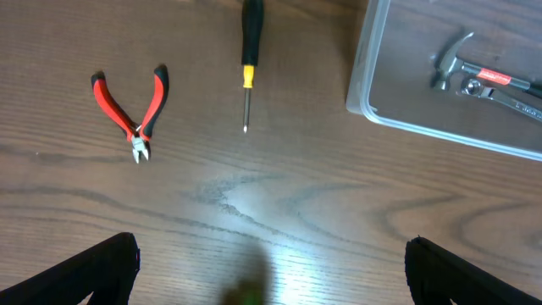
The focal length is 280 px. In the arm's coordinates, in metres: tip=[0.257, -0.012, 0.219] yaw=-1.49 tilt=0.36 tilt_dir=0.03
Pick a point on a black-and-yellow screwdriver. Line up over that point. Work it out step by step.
Black-and-yellow screwdriver: pixel (249, 39)
Going straight down, the gripper lands at: (268, 162)
Error right in the image ~ -0.022 m
Error up in the image ~ 0.138 m
Image right, in the arm's axes = (cos(yaw), sin(yaw)) = (cos(-1.49), sin(-1.49)) = (0.081, -0.997)
Image up, in the arm's axes = (-sin(yaw), cos(yaw)) = (0.997, 0.081)
Move = error right * image right + error up * image up = -0.022 * (0.081, -0.997) + 0.138 * (0.997, 0.081) = (0.136, 0.033) m
Target = tip + move = (0.257, -0.012) + (0.136, 0.033) = (0.393, 0.021) m
Distance to move = sqrt(0.136**2 + 0.033**2) = 0.140 m
Already lined up (within 0.02 m)? 0.140 >= 0.02, so no
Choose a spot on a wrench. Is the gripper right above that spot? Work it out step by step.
Wrench: pixel (472, 88)
Going straight down, the gripper lands at: (268, 162)
Error right in the image ~ 0.236 m
Error up in the image ~ 0.089 m
Image right, in the arm's axes = (cos(yaw), sin(yaw)) = (cos(-1.49), sin(-1.49)) = (0.081, -0.997)
Image up, in the arm's axes = (-sin(yaw), cos(yaw)) = (0.997, 0.081)
Move = error right * image right + error up * image up = 0.236 * (0.081, -0.997) + 0.089 * (0.997, 0.081) = (0.108, -0.228) m
Target = tip + move = (0.257, -0.012) + (0.108, -0.228) = (0.365, -0.240) m
Distance to move = sqrt(0.108**2 + (-0.228)**2) = 0.252 m
Lined up (within 0.02 m)? 0.252 >= 0.02, so no
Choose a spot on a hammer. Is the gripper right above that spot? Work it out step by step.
Hammer: pixel (452, 64)
Going straight down, the gripper lands at: (268, 162)
Error right in the image ~ 0.210 m
Error up in the image ~ 0.115 m
Image right, in the arm's axes = (cos(yaw), sin(yaw)) = (cos(-1.49), sin(-1.49)) = (0.081, -0.997)
Image up, in the arm's axes = (-sin(yaw), cos(yaw)) = (0.997, 0.081)
Move = error right * image right + error up * image up = 0.210 * (0.081, -0.997) + 0.115 * (0.997, 0.081) = (0.132, -0.200) m
Target = tip + move = (0.257, -0.012) + (0.132, -0.200) = (0.389, -0.212) m
Distance to move = sqrt(0.132**2 + (-0.200)**2) = 0.240 m
Lined up (within 0.02 m)? 0.240 >= 0.02, so no
